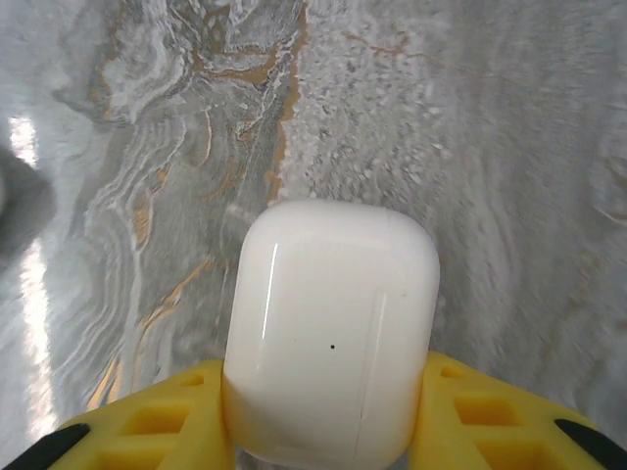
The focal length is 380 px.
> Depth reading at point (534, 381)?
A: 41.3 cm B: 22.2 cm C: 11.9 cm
C
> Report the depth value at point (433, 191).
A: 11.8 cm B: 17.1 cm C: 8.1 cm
A
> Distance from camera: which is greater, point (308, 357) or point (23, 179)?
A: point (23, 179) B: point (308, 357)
A
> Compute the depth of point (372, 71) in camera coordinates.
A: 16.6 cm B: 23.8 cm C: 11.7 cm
C
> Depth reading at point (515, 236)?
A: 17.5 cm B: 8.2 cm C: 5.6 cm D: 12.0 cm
D
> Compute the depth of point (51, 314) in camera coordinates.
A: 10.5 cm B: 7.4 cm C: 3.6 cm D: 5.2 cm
A
